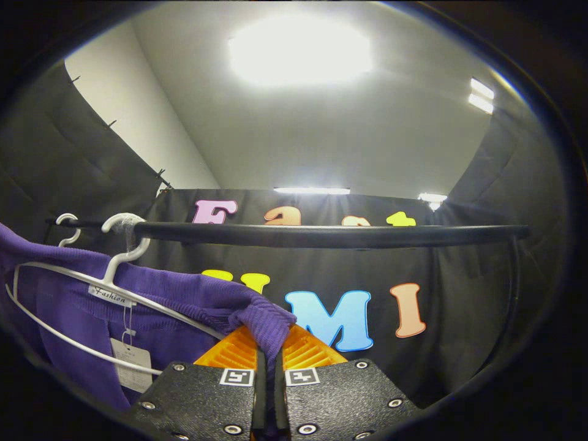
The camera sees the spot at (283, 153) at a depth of 2.25 m.
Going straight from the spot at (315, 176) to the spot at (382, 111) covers 1.34 m.
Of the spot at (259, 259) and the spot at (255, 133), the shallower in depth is the spot at (259, 259).
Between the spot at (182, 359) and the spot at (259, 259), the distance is 0.79 m.
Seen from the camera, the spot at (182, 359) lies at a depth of 0.13 m.
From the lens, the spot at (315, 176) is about 2.60 m away.
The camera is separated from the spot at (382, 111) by 1.56 m.
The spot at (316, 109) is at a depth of 1.64 m.
